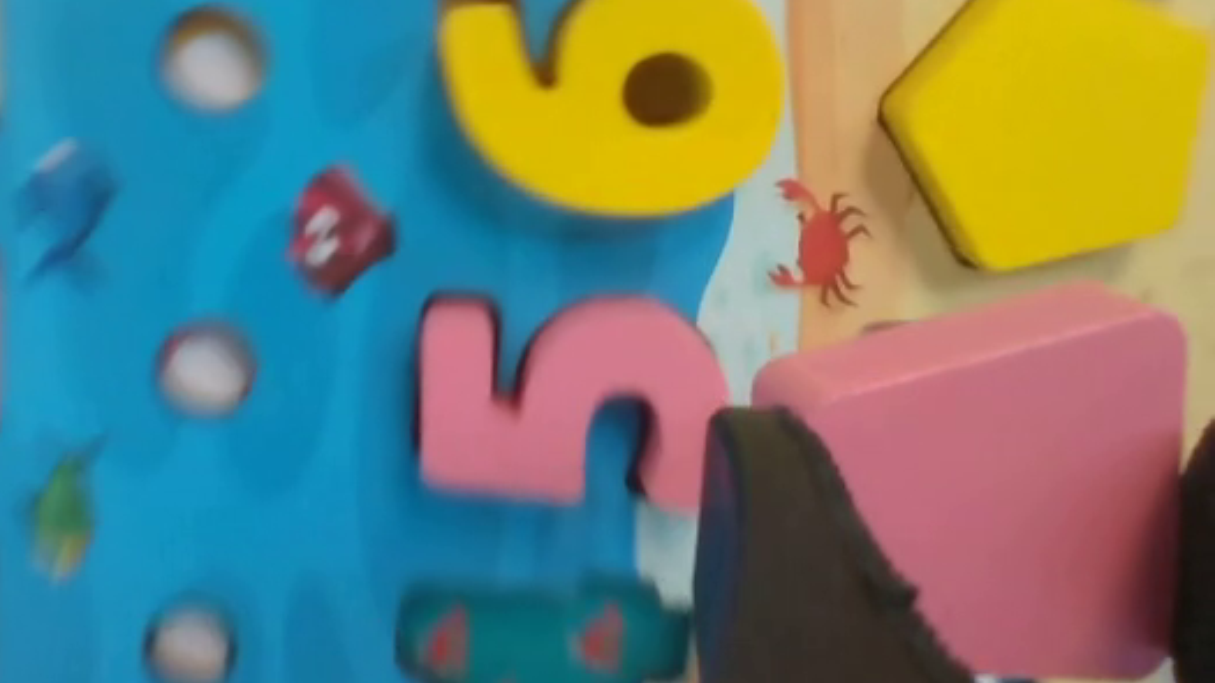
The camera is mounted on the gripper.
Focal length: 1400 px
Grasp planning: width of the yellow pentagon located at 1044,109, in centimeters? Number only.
3.5

